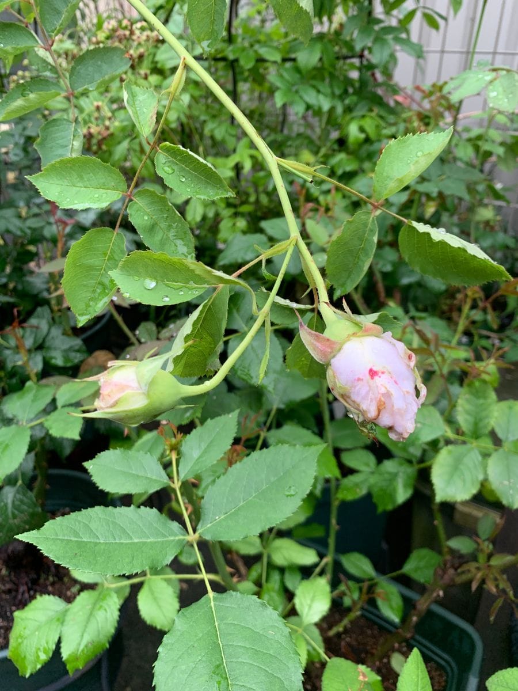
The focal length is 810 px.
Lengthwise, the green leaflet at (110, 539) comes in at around 2.7 inches.
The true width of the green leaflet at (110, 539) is 1.1 inches.
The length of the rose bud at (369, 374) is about 2.0 inches.
